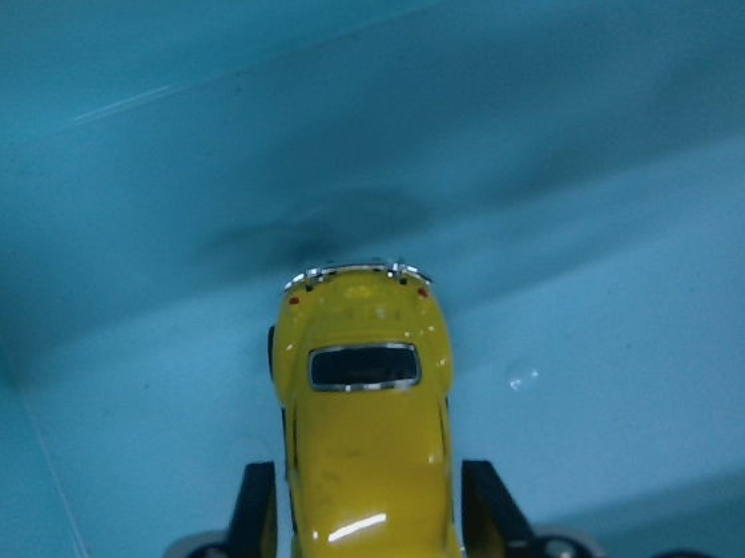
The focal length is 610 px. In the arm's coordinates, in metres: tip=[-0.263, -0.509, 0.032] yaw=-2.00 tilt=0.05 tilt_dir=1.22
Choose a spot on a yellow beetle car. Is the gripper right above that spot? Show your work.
Yellow beetle car: pixel (366, 420)
Where the gripper would land: (369, 500)
Offset right in the picture ≈ -0.001 m
Offset up in the picture ≈ 0.028 m
Picture right, in the arm's axes = (cos(yaw), sin(yaw)) = (cos(-2.00), sin(-2.00)) = (-0.416, -0.909)
Picture up, in the arm's axes = (-sin(yaw), cos(yaw)) = (0.909, -0.416)
Move = offset right × picture right + offset up × picture up = -0.001 × (-0.416, -0.909) + 0.028 × (0.909, -0.416) = (0.026, -0.011) m
Goal = tip + move = (-0.263, -0.509) + (0.026, -0.011) = (-0.237, -0.520) m
Length of the move = √(0.026² + (-0.011)²) = 0.028 m
Lined up (within 0.02 m)? 0.028 ≥ 0.02, so no
